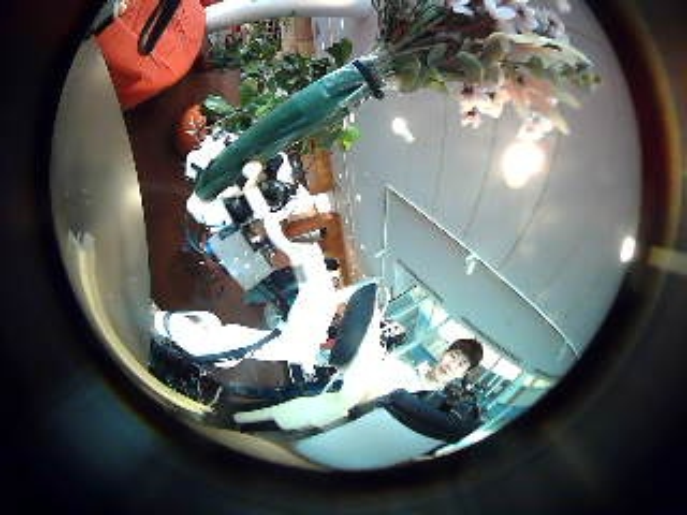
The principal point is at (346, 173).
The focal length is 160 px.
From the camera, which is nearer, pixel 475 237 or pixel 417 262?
pixel 475 237

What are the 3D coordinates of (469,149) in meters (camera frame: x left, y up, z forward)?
(-1.235, 0.257, 1.377)

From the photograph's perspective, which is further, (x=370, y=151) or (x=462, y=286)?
(x=370, y=151)

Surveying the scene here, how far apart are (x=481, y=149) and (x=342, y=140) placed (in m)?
1.579

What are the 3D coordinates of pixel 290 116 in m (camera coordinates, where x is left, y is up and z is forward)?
(0.041, 0.043, 0.114)

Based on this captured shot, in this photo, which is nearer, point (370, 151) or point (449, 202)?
point (449, 202)

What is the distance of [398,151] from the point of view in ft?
8.559

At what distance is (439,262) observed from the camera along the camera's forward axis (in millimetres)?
2069

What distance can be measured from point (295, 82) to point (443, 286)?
11.771 feet

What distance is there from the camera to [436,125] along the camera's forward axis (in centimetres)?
172.1

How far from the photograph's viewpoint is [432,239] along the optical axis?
2168mm

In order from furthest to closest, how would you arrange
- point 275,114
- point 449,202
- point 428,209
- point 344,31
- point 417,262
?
point 344,31
point 417,262
point 428,209
point 449,202
point 275,114

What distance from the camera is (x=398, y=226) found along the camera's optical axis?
3.065 m

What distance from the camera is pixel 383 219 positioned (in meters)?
3.654

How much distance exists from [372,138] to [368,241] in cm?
331.1

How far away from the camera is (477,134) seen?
1241 millimetres

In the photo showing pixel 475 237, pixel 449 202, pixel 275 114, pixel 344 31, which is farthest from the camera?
pixel 344 31

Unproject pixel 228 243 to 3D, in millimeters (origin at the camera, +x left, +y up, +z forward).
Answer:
(112, -66, 125)

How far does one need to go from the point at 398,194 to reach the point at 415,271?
1586 millimetres

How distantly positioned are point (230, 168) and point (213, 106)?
0.952 meters

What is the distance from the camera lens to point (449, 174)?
1697mm

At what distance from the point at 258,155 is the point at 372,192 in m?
3.874

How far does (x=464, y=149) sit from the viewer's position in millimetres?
1427
